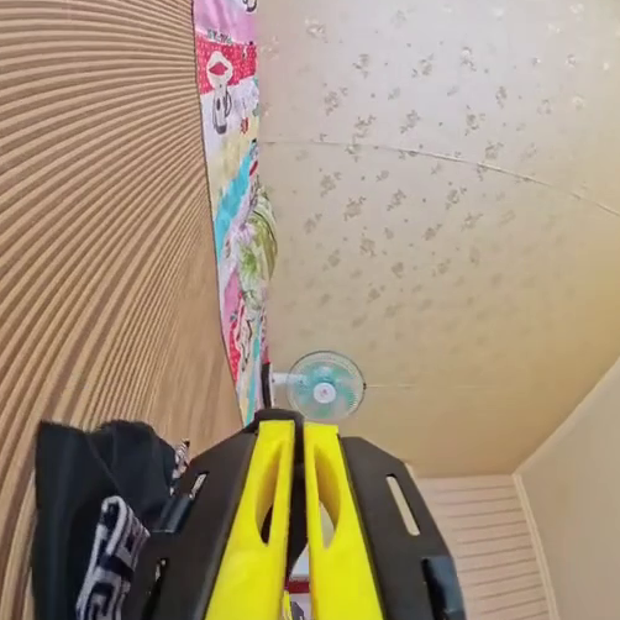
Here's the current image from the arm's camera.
**Question:** Would the spot at (474,503) be farther from the viewpoint than the spot at (565,266)?
**Answer:** yes

**Question:** Would the spot at (463,230) be farther from the viewpoint than the spot at (426,444)?
**Answer:** no

**Question:** Would the spot at (432,263) be farther from the viewpoint than the spot at (38,379)?
**Answer:** yes

